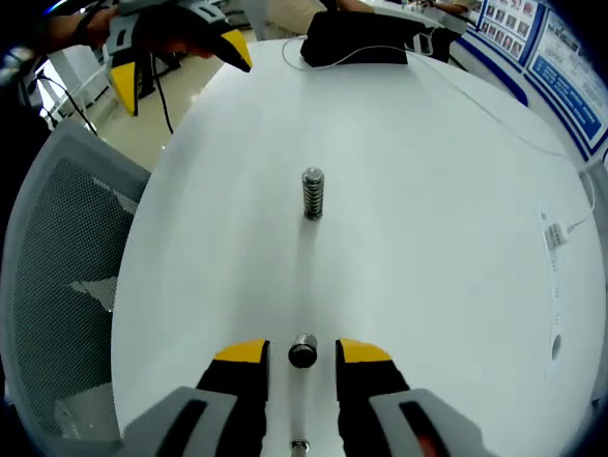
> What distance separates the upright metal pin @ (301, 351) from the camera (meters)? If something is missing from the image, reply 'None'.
0.098 m
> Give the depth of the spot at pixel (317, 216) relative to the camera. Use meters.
0.192 m
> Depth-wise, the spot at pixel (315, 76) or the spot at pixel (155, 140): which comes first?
the spot at pixel (315, 76)
